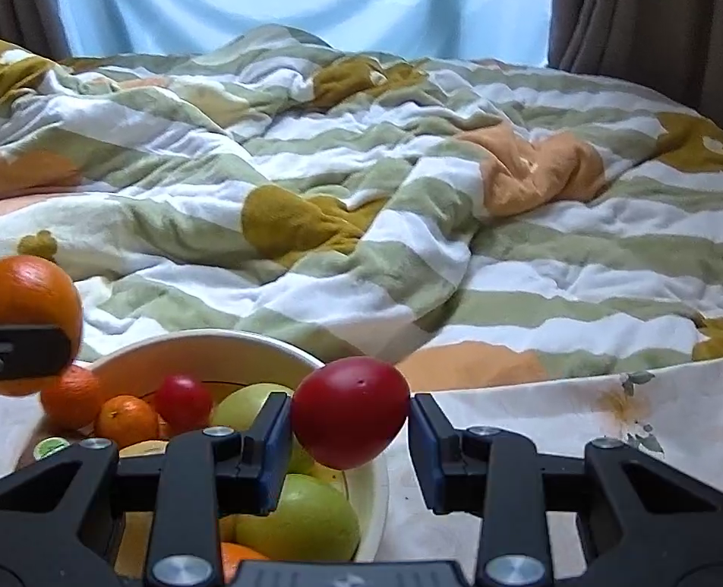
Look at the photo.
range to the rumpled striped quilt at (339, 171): 32 in.
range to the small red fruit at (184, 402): 11 in.
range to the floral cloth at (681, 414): 11 in.
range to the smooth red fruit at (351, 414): 5 in.
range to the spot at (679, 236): 26 in.
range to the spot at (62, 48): 49 in.
